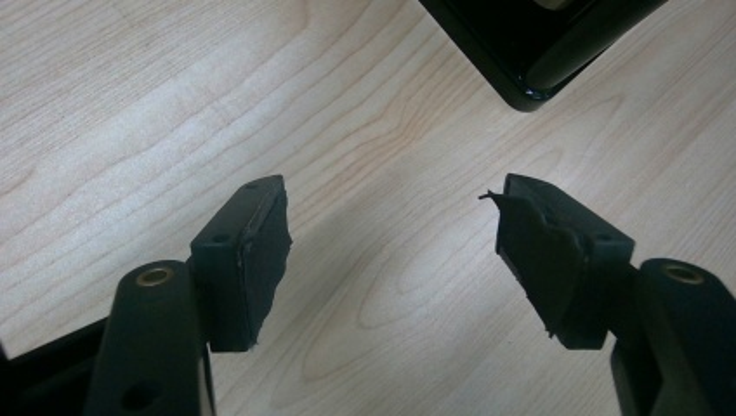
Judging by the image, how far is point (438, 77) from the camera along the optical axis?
177 mm

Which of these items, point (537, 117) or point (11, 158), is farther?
point (537, 117)

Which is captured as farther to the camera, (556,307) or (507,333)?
(507,333)

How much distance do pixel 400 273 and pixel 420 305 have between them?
17mm

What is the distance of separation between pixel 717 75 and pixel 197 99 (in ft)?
0.877

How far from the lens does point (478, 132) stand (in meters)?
0.176

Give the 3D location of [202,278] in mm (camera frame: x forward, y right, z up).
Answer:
(74, -33, -14)

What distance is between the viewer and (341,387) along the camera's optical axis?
0.151 metres

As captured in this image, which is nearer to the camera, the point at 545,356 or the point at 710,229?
the point at 545,356

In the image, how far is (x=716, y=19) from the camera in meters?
0.209

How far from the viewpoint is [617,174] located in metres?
0.185

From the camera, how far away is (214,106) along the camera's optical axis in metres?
0.159

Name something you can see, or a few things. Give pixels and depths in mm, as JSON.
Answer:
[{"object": "stand", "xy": [523, 52], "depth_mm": 171}]

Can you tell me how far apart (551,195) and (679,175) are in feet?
0.493

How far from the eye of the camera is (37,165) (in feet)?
0.475

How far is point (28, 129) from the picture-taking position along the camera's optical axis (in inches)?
5.75

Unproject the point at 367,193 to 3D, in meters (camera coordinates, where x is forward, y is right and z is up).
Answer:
(0.164, 0.000, 0.007)

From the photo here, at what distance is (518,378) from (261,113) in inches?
6.27
